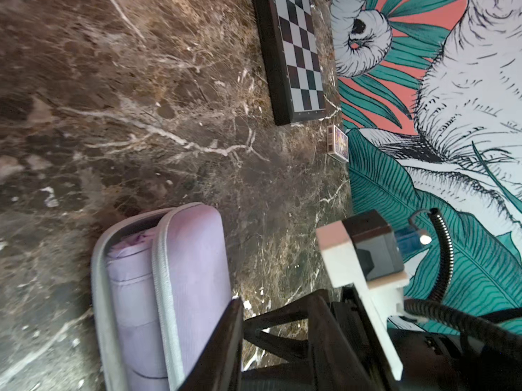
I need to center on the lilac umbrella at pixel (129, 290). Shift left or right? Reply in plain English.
To grasp the lilac umbrella at pixel (129, 290), the jaws have to slide left.

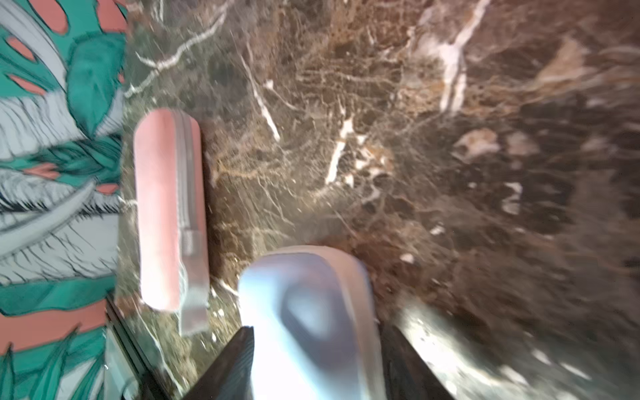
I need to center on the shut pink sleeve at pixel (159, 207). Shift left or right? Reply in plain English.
To grasp the shut pink sleeve at pixel (159, 207), the jaws have to slide left.

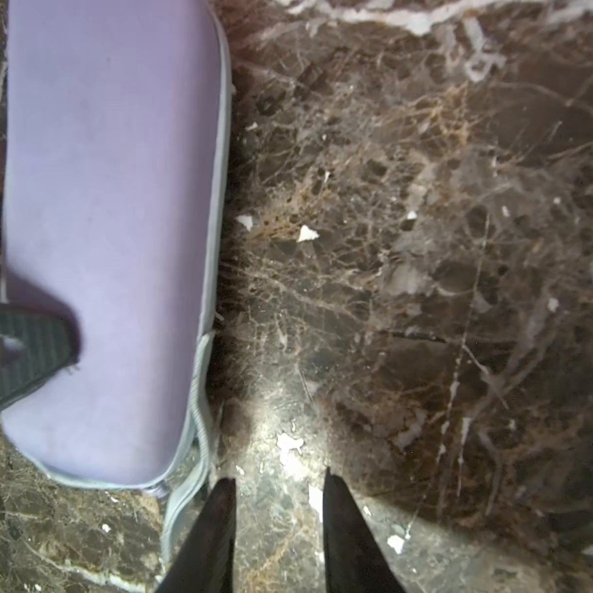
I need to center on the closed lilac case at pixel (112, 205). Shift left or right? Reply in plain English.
To grasp the closed lilac case at pixel (112, 205), the jaws have to slide left.

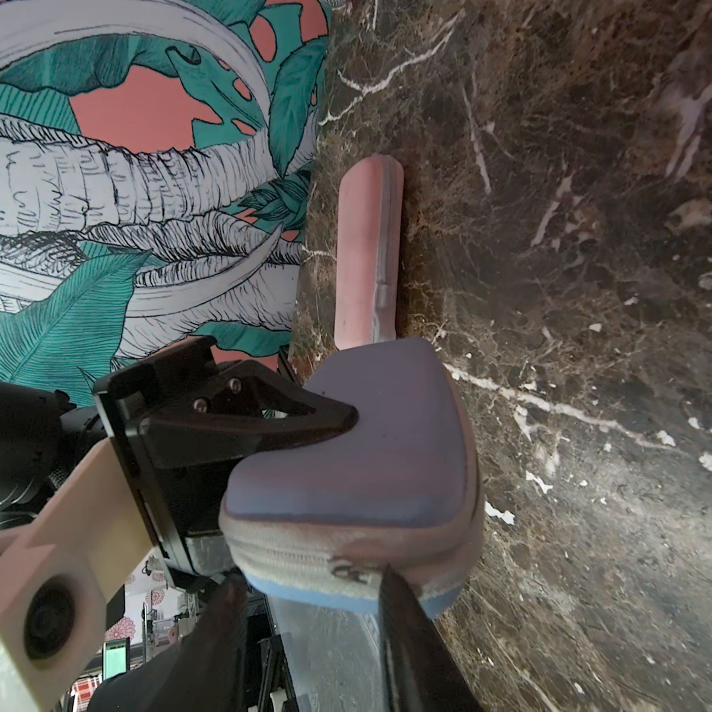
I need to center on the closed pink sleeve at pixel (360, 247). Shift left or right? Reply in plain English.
To grasp the closed pink sleeve at pixel (360, 247), the jaws have to slide right.

